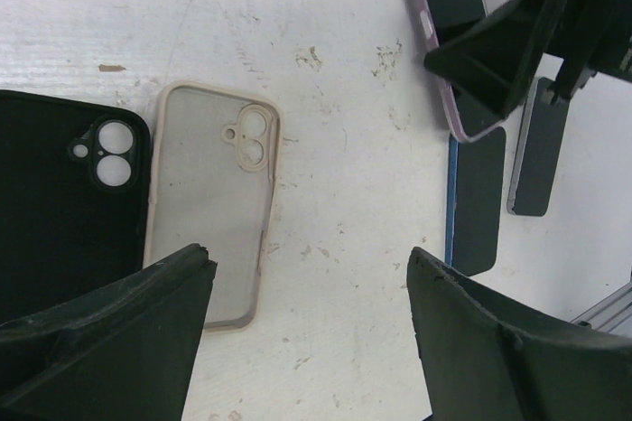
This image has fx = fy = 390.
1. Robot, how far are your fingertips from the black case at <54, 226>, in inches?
5.5 inches.
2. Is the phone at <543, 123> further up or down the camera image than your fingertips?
Up.
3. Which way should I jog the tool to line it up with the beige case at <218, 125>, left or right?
Left.
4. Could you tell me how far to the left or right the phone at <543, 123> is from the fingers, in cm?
Right: 24.0 centimeters.
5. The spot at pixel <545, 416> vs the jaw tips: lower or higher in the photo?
Lower.
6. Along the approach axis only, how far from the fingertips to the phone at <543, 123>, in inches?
10.0 inches.
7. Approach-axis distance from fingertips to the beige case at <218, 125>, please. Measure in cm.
10.8 centimeters.
